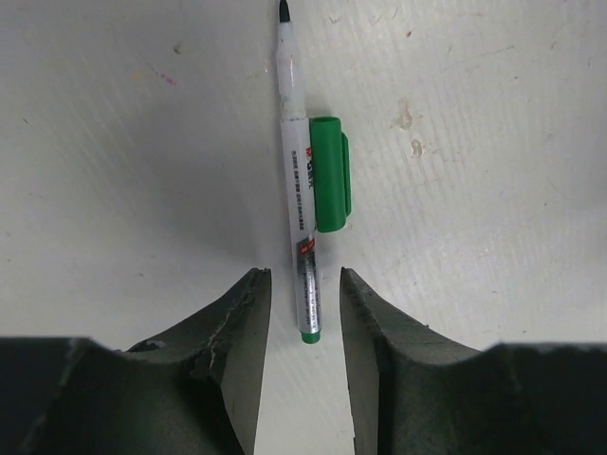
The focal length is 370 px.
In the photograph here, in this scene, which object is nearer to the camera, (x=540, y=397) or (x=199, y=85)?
(x=540, y=397)

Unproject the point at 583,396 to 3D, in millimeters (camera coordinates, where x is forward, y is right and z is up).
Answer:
(31, 23, -14)

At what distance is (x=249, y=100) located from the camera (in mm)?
128

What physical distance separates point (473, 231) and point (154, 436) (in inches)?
5.94

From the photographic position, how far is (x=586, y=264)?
7.06 inches

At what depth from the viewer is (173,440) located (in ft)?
0.182

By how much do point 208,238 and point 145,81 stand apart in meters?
0.061

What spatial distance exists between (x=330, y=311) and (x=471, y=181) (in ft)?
0.275

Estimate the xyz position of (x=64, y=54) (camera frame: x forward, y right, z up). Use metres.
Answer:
(0.116, -0.075, 0.056)

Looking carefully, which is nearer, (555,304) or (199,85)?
(199,85)

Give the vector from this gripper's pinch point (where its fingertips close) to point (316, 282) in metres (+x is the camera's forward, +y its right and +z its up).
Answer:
(0.008, 0.005, -0.003)

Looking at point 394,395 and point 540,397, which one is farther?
point 394,395

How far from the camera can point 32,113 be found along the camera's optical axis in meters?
0.123

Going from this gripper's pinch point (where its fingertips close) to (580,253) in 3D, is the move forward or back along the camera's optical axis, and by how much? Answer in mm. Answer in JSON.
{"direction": "forward", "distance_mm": 26}

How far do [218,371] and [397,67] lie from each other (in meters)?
0.114

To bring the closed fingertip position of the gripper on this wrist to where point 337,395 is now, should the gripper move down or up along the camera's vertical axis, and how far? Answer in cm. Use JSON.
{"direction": "down", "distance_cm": 7.1}

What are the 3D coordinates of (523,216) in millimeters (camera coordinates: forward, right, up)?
(163, 97, 6)

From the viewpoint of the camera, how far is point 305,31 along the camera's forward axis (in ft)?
0.397

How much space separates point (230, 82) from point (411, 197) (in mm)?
82

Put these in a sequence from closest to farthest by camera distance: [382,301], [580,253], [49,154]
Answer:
[382,301], [49,154], [580,253]

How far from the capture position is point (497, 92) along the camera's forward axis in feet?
0.449

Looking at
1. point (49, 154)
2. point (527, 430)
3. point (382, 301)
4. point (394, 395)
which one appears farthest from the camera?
point (49, 154)

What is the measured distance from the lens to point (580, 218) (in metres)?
0.167

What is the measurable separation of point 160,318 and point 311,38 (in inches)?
5.11

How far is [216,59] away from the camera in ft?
0.399

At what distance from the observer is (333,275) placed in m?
0.165

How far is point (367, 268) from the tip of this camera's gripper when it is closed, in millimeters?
33
